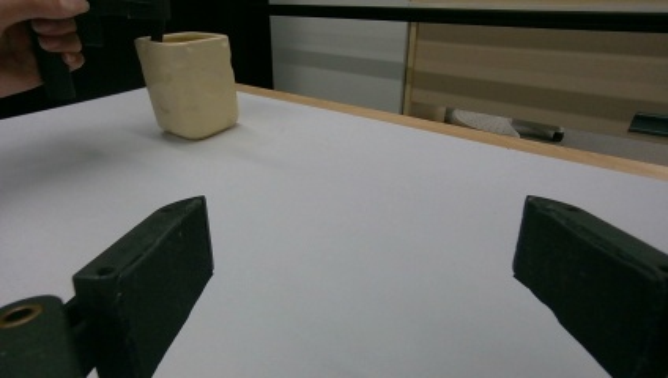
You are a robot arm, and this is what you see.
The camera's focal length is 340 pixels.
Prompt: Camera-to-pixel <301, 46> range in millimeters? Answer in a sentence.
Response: It's roughly 1718 mm from the lens.

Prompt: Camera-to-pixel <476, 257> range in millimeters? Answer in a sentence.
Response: It's roughly 230 mm from the lens.

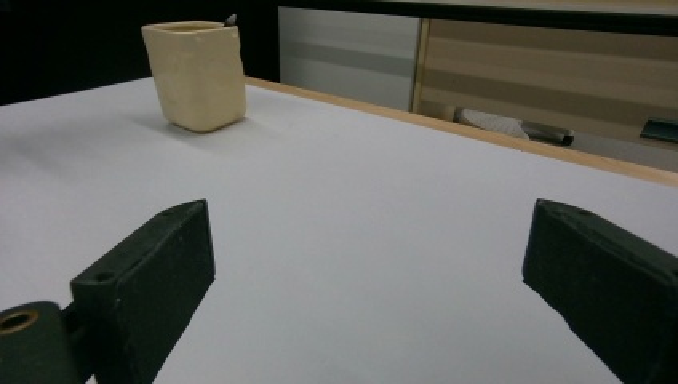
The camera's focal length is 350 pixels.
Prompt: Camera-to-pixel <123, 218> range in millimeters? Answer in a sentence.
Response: It's roughly 263 mm from the lens.

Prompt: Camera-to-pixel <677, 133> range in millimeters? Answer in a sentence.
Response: It's roughly 1107 mm from the lens.

